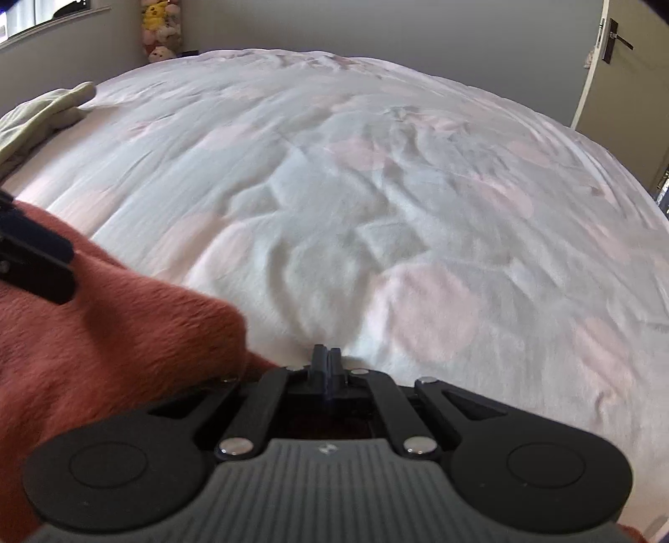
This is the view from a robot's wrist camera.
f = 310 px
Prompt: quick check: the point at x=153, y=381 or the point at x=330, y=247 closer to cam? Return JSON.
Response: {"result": "point at x=153, y=381"}

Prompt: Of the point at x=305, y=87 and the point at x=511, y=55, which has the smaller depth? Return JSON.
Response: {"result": "point at x=305, y=87"}

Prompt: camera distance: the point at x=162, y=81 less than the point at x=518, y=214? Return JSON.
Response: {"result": false}

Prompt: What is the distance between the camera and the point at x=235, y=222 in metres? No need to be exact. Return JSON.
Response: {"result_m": 0.22}

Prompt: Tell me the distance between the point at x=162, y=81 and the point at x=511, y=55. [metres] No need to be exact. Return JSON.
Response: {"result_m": 1.52}

